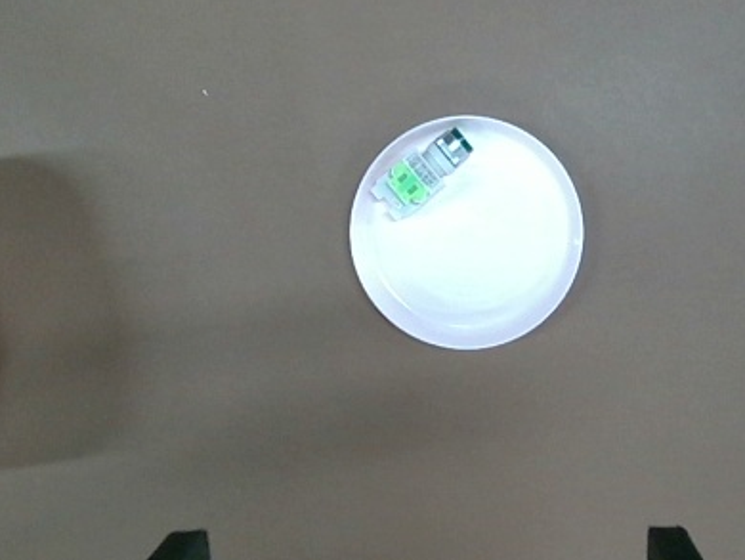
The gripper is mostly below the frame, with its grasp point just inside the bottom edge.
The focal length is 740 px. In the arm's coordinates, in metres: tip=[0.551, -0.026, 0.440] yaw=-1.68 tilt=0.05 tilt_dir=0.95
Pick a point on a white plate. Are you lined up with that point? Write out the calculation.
White plate: pixel (493, 289)
Going straight down, the gripper lands at: (482, 293)
Offset right in the picture ≈ 0.009 m
Offset up in the picture ≈ 0.003 m
Picture right, in the arm's axes = (cos(yaw), sin(yaw)) = (cos(-1.68), sin(-1.68)) = (-0.109, -0.994)
Picture up, in the arm's axes = (-sin(yaw), cos(yaw)) = (0.994, -0.109)
Move = offset right × picture right + offset up × picture up = 0.009 × (-0.109, -0.994) + 0.003 × (0.994, -0.109) = (0.002, -0.009) m
Goal = tip + move = (0.551, -0.026) + (0.002, -0.009) = (0.553, -0.035) m
Distance to move = √(0.002² + (-0.009)²) = 0.009 m
Lined up (within 0.02 m)? 0.009 < 0.02, so yes
